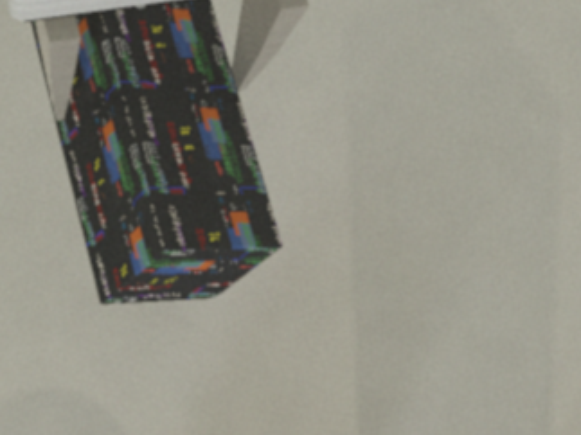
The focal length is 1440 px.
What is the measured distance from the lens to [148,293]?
72.3 cm

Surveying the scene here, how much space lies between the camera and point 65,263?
2.923 feet

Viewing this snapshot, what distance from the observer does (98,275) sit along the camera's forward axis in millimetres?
721

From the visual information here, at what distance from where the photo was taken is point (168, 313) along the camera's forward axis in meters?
0.89

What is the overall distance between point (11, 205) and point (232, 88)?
0.742 ft

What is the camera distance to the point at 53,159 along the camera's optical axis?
36.60 inches

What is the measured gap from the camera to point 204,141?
71.5cm

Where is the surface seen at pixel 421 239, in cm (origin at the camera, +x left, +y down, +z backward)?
(-8.7, 1.5, -94.9)

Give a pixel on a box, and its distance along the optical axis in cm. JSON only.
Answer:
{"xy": [162, 155], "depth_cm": 69.6}

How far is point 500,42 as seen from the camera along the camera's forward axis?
1.05 meters

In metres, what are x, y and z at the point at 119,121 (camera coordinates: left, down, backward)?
(0.083, -0.046, -0.703)

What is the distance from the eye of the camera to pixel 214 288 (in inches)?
29.31
